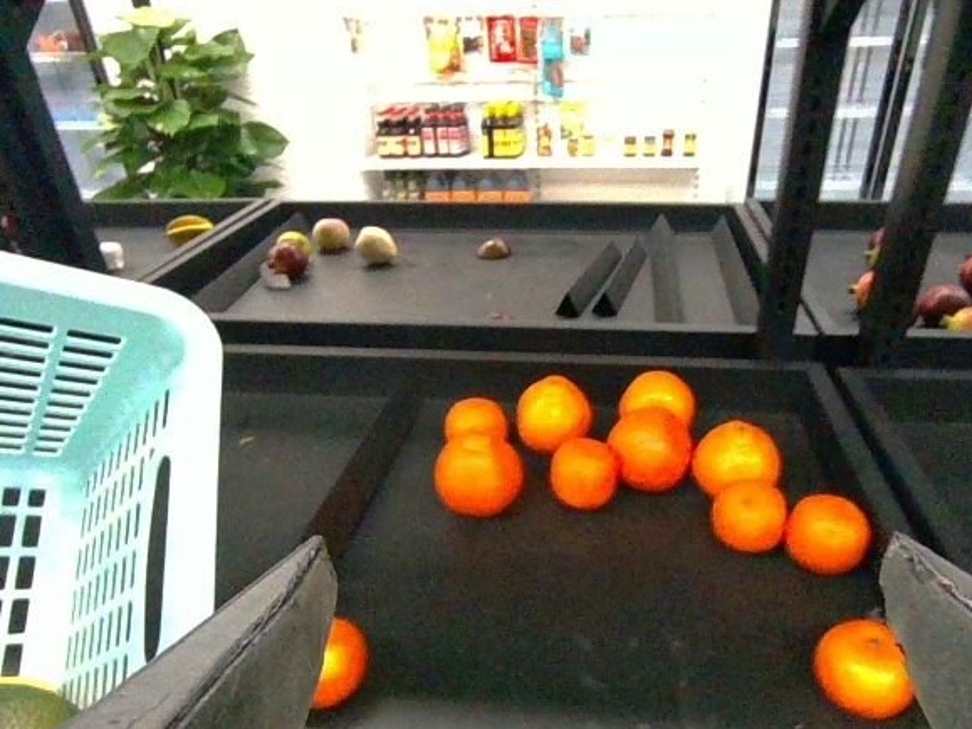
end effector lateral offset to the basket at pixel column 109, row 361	242 mm to the left.
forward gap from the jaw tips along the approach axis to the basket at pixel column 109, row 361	247 mm.
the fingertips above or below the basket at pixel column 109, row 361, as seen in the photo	Below.
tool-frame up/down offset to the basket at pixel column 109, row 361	91 mm down.
